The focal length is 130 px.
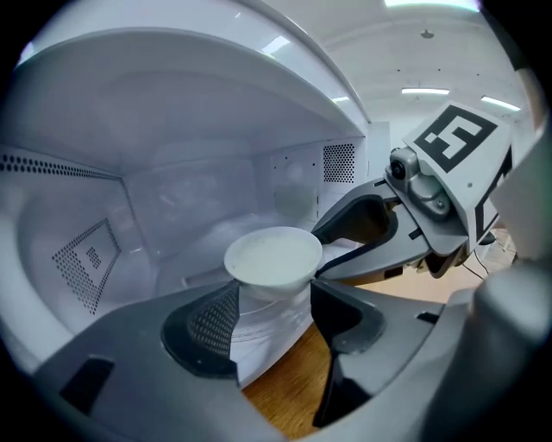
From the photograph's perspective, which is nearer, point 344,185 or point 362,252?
point 362,252

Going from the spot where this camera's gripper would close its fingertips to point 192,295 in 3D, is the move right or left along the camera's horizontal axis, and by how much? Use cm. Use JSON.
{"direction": "left", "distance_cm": 5.2}

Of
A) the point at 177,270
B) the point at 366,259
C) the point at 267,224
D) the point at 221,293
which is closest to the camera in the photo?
the point at 221,293

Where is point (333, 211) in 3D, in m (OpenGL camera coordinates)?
(0.071, 0.009, -0.150)

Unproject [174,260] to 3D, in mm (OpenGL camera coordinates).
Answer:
(-184, -75, -199)

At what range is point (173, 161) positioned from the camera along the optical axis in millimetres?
195

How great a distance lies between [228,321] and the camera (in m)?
0.07

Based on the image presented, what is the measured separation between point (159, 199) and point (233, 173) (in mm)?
172

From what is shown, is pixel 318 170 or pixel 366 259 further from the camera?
pixel 318 170

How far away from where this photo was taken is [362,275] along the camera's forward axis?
0.09 meters

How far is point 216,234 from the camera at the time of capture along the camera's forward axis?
28.1 cm

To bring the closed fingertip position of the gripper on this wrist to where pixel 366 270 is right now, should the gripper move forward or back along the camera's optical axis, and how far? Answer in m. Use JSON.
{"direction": "back", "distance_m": 0.027}

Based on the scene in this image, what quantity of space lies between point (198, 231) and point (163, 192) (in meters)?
0.12

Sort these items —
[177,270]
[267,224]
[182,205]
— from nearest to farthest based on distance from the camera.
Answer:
[177,270] < [182,205] < [267,224]

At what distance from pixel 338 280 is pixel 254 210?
0.989 feet

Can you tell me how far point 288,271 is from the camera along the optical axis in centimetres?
10.1

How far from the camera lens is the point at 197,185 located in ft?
0.82

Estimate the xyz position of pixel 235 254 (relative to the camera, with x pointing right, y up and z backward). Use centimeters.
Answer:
(-3.7, -3.2, -11.5)

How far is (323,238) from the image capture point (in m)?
0.15

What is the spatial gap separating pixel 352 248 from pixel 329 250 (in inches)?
1.56

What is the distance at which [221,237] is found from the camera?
269 mm

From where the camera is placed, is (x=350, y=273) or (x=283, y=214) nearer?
(x=350, y=273)

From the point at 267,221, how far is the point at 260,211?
4.3 cm

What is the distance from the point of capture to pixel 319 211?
22.4 centimetres

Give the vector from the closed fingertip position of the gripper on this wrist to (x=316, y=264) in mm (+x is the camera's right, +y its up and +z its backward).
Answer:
(26, 16, 8)

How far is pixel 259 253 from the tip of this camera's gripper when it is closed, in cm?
3.3

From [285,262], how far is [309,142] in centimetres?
18.7
